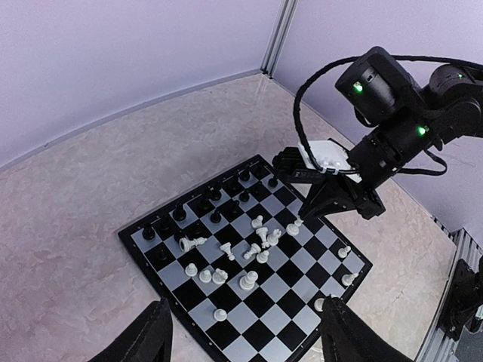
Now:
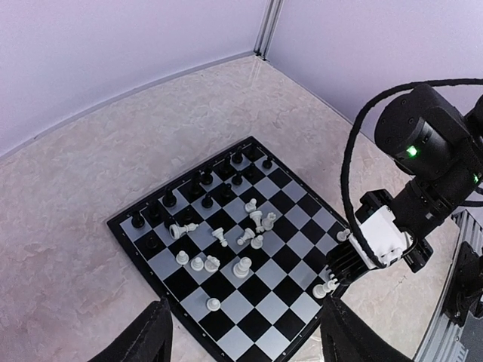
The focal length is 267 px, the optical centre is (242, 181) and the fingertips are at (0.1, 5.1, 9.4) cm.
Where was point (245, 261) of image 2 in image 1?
[251, 274]
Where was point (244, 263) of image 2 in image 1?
[251, 276]
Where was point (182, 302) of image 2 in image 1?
[190, 312]
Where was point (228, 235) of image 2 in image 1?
[235, 250]
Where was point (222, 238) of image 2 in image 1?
[229, 252]
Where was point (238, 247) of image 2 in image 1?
[245, 261]
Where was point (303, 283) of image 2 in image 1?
[305, 297]
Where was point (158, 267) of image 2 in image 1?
[168, 278]
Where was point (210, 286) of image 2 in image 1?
[217, 297]
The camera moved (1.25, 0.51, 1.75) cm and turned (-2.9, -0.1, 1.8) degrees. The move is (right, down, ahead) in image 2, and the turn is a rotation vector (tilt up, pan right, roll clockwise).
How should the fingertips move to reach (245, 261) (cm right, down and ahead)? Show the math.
Match in image 1: (251, 274)
Lens distortion: small
Without the rotation = (251, 274) rotated by (2.9, 0.1, -1.8) degrees = (254, 259)
Parallax in x = 254 - 245 = 9 px, too small to triangulate
Estimated depth ≈ 30.1 cm
Right of the camera ≈ 0.3 cm
Down from the camera ≈ 9.3 cm
Offset = (right, down, depth) - fingertips = (0.3, 9.3, 30.1) - (0.1, 5.1, 9.4) = (0.2, 4.2, 20.7) cm
Would the fingertips close on that exact spot? no
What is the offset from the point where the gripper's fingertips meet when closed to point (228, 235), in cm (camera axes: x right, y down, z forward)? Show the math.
Match in image 1: (235, 250)
Lens distortion: small
Without the rotation = (235, 250) rotated by (2.9, 0.1, -1.8) degrees = (237, 236)
Parallax in x = 237 - 228 = 9 px, too small to triangulate
Estimated depth ≈ 34.7 cm
Right of the camera = (x - centre x) * depth / focal length = (228 - 242) * 34.7 / 267 = -1.8 cm
Down from the camera = (y - centre y) * depth / focal length = (235 - 181) * 34.7 / 267 = 7.0 cm
Offset = (right, down, depth) - fingertips = (-1.8, 7.0, 34.7) - (0.1, 5.1, 9.4) = (-1.9, 1.9, 25.3) cm
Would the fingertips close on that exact spot? no
